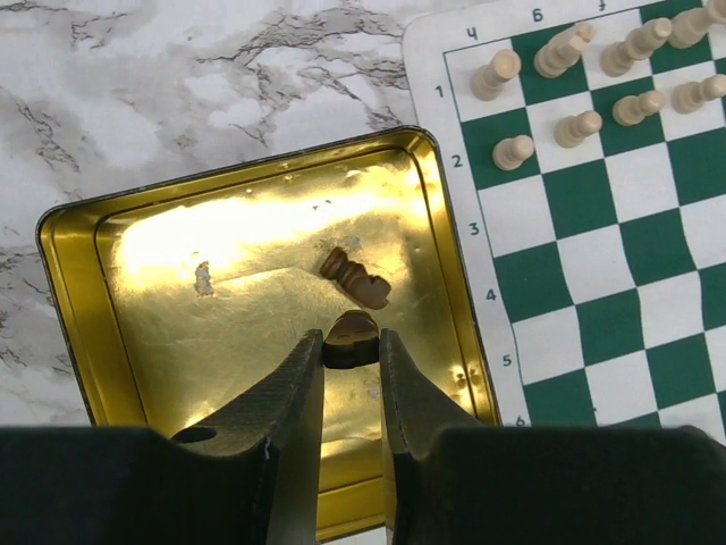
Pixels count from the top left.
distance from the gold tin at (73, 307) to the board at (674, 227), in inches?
12.0 in.
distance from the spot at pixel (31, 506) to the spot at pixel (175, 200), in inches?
9.4 in.
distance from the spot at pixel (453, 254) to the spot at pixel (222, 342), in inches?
5.0 in.
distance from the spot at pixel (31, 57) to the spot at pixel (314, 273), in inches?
7.0 in.
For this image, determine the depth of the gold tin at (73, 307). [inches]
8.3 in.
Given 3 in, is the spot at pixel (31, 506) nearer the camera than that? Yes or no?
Yes.
